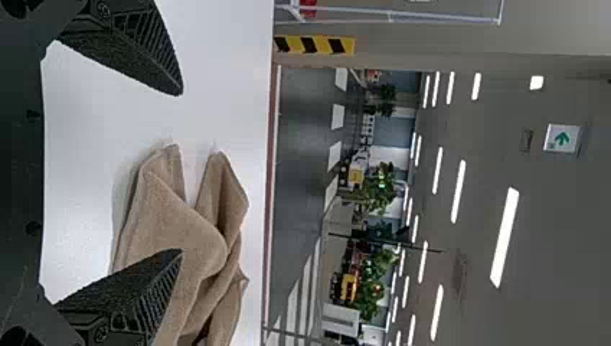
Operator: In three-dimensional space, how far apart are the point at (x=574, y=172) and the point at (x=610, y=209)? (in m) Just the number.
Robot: 0.53
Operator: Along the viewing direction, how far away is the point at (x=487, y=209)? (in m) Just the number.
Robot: 4.68
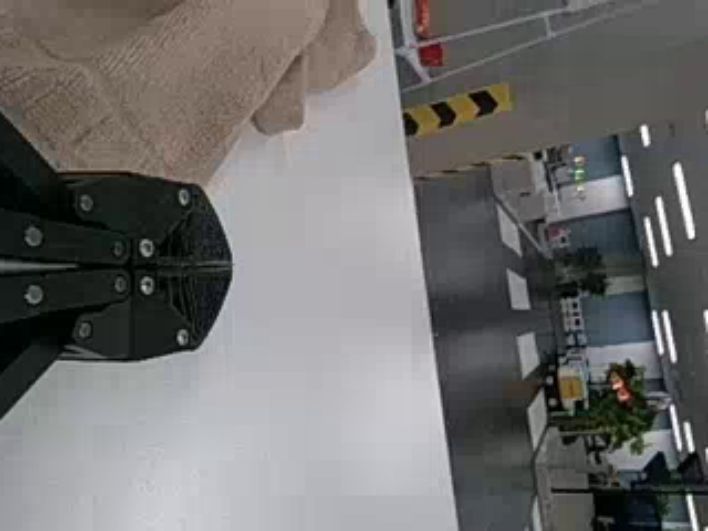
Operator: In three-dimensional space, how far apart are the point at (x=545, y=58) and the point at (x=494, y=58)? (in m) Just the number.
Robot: 0.22
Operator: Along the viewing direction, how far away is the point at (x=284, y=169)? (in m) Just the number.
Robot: 0.34
